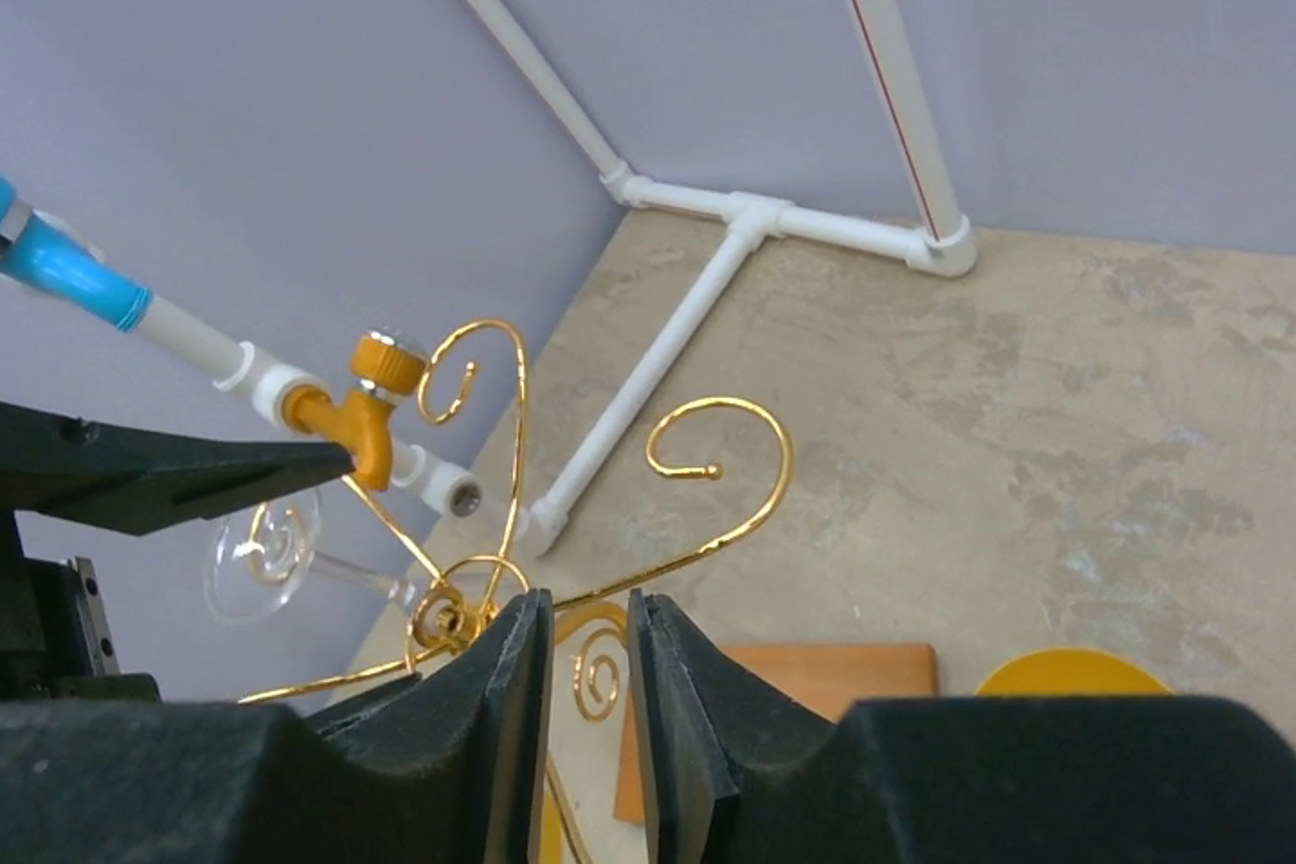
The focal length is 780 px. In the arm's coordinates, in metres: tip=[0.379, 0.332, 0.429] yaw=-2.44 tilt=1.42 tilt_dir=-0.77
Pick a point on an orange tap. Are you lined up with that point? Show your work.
Orange tap: at (389, 368)
Going straight down, the gripper lands at: (970, 822)
Offset right in the picture ≈ -0.189 m
Offset up in the picture ≈ 0.196 m
Picture right, in the arm's axes = (cos(yaw), sin(yaw)) = (cos(-2.44), sin(-2.44)) = (-0.764, -0.645)
Picture up, in the arm's axes = (-sin(yaw), cos(yaw)) = (0.645, -0.764)
Move = offset right × picture right + offset up × picture up = -0.189 × (-0.764, -0.645) + 0.196 × (0.645, -0.764) = (0.271, -0.028) m
Target = tip + move = (0.379, 0.332) + (0.271, -0.028) = (0.650, 0.304) m
Distance to move = √(0.271² + (-0.028)²) = 0.272 m
Lined up (within 0.02 m)? 0.272 ≥ 0.02, so no
